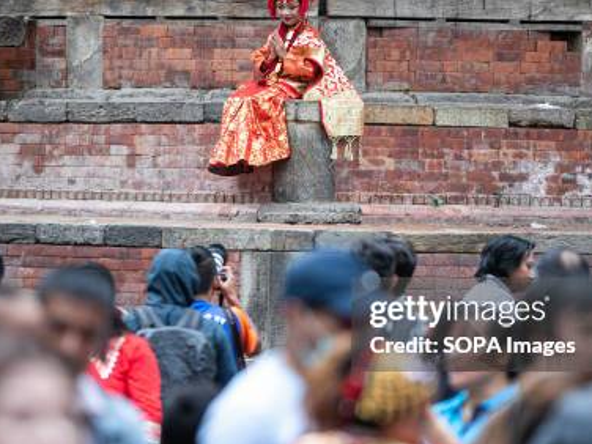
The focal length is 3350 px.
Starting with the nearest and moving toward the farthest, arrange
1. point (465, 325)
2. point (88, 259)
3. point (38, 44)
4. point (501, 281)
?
point (465, 325) → point (501, 281) → point (88, 259) → point (38, 44)

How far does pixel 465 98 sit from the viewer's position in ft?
108

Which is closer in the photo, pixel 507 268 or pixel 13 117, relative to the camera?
pixel 507 268

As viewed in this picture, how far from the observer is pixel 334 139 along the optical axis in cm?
2964

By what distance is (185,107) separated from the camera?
3199cm

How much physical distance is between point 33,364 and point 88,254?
22.6 meters

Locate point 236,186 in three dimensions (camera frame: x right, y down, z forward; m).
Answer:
(-0.56, -0.34, 31.75)

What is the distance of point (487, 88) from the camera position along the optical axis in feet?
109

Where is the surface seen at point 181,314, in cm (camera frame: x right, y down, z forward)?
(-54, 43, 1572)

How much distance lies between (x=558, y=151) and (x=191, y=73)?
3.94m

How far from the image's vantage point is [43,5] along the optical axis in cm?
3449

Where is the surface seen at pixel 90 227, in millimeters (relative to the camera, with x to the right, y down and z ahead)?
(-1764, 47, 28744)

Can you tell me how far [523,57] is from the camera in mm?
33433

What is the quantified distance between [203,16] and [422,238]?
6030mm

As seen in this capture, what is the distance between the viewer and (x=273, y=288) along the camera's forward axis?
90.7 feet

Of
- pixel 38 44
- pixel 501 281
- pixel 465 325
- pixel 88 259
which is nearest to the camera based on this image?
pixel 465 325

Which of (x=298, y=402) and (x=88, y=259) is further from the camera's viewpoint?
(x=88, y=259)

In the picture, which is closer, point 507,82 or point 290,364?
point 290,364

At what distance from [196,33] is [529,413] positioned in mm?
26251

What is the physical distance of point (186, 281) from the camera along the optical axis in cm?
1600

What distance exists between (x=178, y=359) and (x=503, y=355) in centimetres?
416

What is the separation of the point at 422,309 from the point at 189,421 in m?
1.25

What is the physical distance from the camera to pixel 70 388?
251 inches
